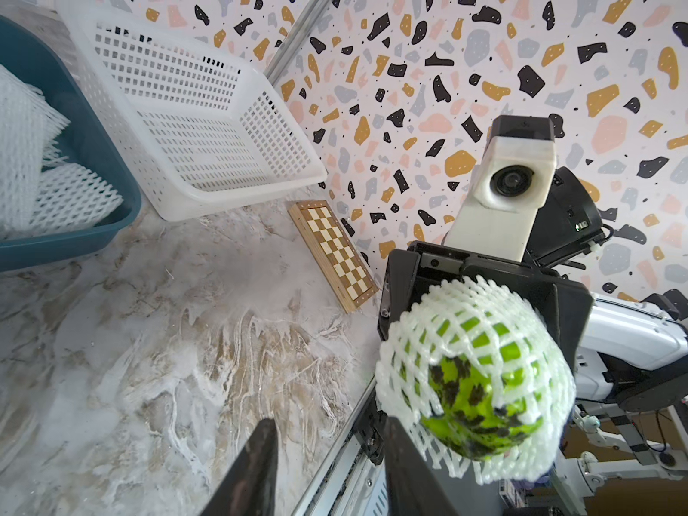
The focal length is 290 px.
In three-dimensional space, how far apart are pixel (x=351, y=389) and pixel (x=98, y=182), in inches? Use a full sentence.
From pixel (x=351, y=389) to pixel (x=98, y=182) it is 17.2 in.

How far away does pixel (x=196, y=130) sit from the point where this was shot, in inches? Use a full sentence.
From where the picture was taken, pixel (x=196, y=130) is about 20.0 in away.

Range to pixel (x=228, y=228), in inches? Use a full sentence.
The distance between the lens and pixel (x=228, y=228) is 18.0 in.

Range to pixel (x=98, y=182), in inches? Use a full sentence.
The camera is separated from pixel (x=98, y=182) by 11.5 in.

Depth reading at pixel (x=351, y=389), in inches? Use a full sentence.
Seen from the camera, pixel (x=351, y=389) lies at a depth of 19.3 in.

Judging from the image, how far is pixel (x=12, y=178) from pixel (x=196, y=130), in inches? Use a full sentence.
The distance of pixel (x=12, y=178) from pixel (x=196, y=130) is about 12.7 in.

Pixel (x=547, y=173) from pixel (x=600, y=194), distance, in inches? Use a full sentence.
Pixel (x=547, y=173) and pixel (x=600, y=194) sit about 23.9 in from each other.

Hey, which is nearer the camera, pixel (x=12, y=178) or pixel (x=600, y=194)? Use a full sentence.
Of pixel (x=12, y=178) and pixel (x=600, y=194), the shallower in depth is pixel (x=12, y=178).

